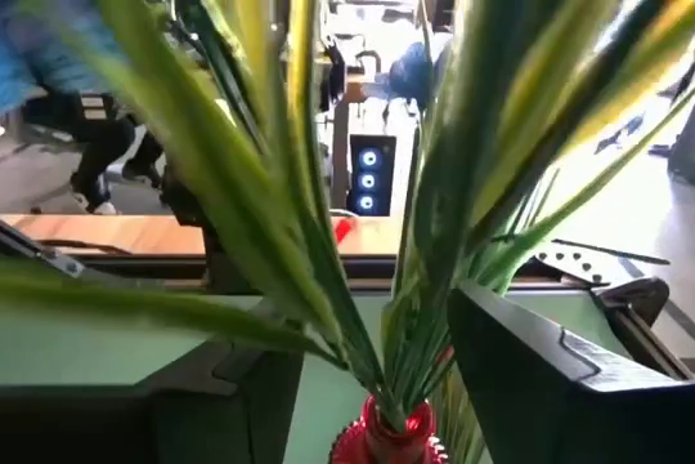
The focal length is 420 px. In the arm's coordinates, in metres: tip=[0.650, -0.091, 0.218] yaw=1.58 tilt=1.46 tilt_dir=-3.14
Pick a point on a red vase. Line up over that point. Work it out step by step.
Red vase: pixel (399, 446)
Where the gripper would land: (380, 356)
Gap right in the picture ≈ 0.014 m
Gap up in the picture ≈ 0.017 m, after correcting for the viewing angle (in raw pixels, the point is below the landing spot)
Picture right, in the arm's axes = (cos(yaw), sin(yaw)) = (cos(1.58), sin(1.58)) = (-0.009, 1.000)
Picture up, in the arm's axes = (-sin(yaw), cos(yaw)) = (-1.000, -0.009)
Move = gap right * picture right + gap up * picture up = 0.014 * (-0.009, 1.000) + 0.017 * (-1.000, -0.009) = (-0.017, 0.014) m
Goal = tip + move = (0.650, -0.091) + (-0.017, 0.014) = (0.633, -0.077) m
Distance to move = sqrt((-0.017)^2 + 0.014^2) = 0.022 m
Lined up already (within 0.02 m)? 0.022 >= 0.02, so no
